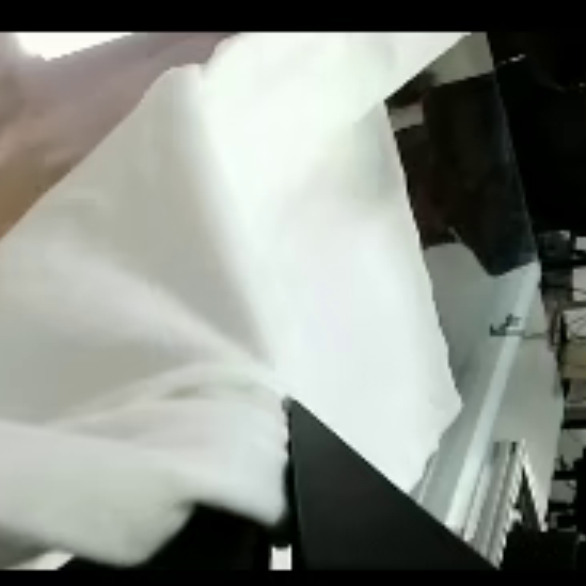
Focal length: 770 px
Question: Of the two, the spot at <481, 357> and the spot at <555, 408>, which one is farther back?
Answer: the spot at <555, 408>

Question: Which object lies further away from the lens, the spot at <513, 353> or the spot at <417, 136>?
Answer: the spot at <513, 353>

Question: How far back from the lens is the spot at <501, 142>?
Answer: 41.5 inches

